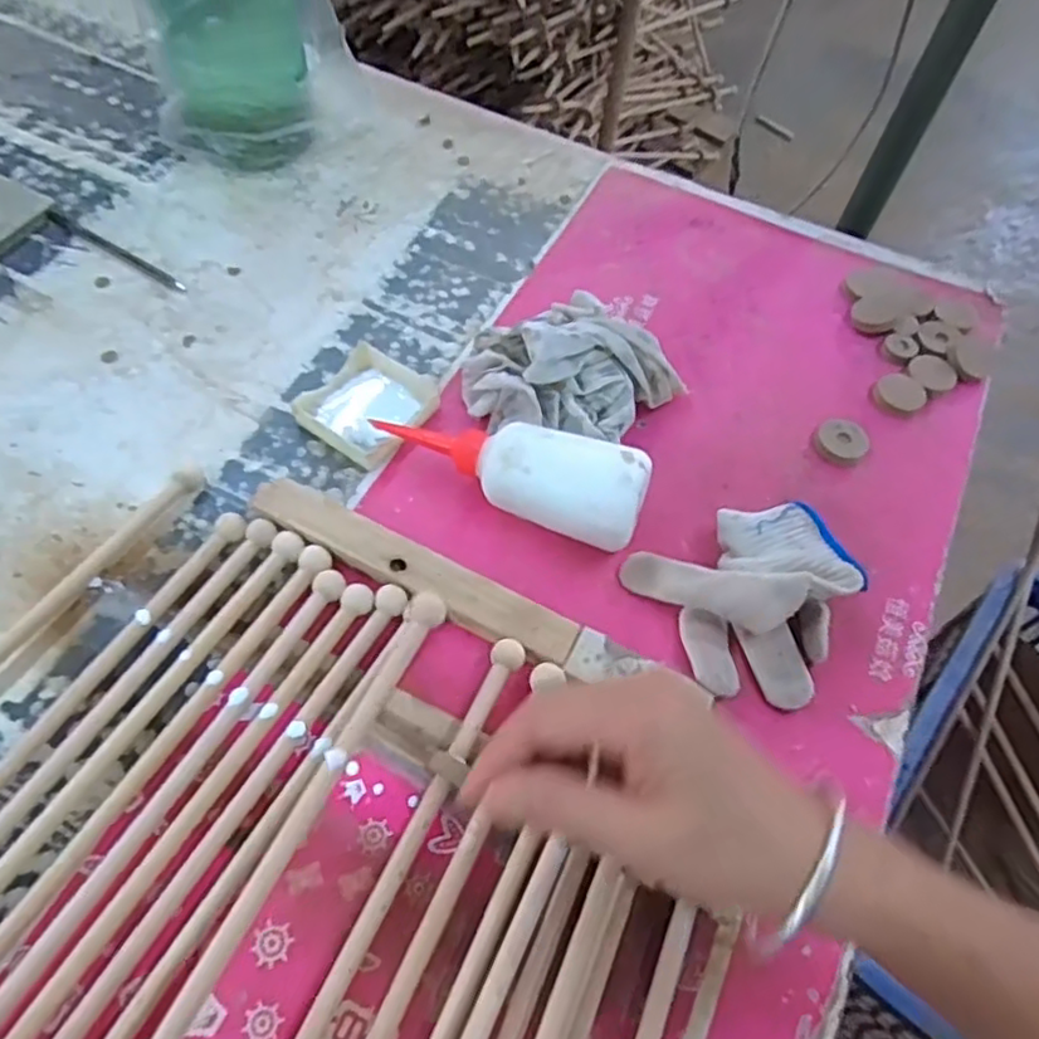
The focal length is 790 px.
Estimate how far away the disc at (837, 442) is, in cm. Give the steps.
Edges: (812, 442), (870, 442)
Physical size: about 4.1 cm
Size in pixels = 870 - 812 = 58 px
Depth = focal length * physical size / size in pixels = 790 * 4.1 / 58 = 55.8 cm
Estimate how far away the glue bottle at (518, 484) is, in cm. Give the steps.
Edges: (372, 420), (641, 506)
Physical size: about 17.7 cm
Size in pixels = sqrt((641 - 372)^2 + (506 - 420)^2) = 282 px
Depth = focal length * physical size / size in pixels = 790 * 17.7 / 282 = 49.6 cm
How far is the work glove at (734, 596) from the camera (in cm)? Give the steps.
Edges: (663, 556), (785, 711)
Physical size: about 11.6 cm
Size in pixels = sqrt((785 - 663)^2 + (711 - 556)^2) = 197 px
Depth = focal length * physical size / size in pixels = 790 * 11.6 / 197 = 46.5 cm
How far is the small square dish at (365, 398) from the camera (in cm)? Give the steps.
Edges: (403, 365), (326, 444)
Physical size: about 7.6 cm
Size in pixels = sqrt((403 - 326)^2 + (444 - 365)^2) = 110 px
Depth = focal length * physical size / size in pixels = 790 * 7.6 / 110 = 54.6 cm
